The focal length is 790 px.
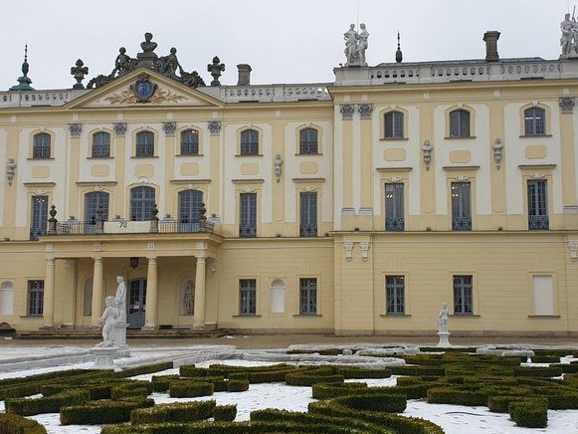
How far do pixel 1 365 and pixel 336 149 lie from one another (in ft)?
66.8

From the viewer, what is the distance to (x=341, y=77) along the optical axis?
34.2m

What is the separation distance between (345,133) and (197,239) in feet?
25.4

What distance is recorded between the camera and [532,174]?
108ft

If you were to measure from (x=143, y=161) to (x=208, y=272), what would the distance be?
5952 millimetres

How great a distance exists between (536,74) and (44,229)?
22.9 m

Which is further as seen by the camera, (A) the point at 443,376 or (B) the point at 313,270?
(B) the point at 313,270

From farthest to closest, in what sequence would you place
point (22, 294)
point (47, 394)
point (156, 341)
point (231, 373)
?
1. point (22, 294)
2. point (156, 341)
3. point (231, 373)
4. point (47, 394)

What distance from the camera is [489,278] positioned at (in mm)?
32460

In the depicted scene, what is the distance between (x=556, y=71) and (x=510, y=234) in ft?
23.8

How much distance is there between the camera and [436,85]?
110ft

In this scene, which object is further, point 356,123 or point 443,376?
point 356,123

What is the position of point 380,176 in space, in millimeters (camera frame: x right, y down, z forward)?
(3876, -1707, 33516)

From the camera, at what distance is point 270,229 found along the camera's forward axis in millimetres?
34992

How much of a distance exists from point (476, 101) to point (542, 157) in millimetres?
3649

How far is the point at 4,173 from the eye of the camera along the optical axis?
36801mm

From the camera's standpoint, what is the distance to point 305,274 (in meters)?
34.6

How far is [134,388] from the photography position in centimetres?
1108

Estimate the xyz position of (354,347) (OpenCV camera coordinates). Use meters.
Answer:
(1.84, 3.66, 22.11)

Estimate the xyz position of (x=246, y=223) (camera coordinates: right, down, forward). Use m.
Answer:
(-1.91, 0.29, 35.26)

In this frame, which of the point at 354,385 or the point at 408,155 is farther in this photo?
the point at 408,155

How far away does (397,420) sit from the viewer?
8.44 m

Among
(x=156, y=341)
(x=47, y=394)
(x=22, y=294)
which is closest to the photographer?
(x=47, y=394)
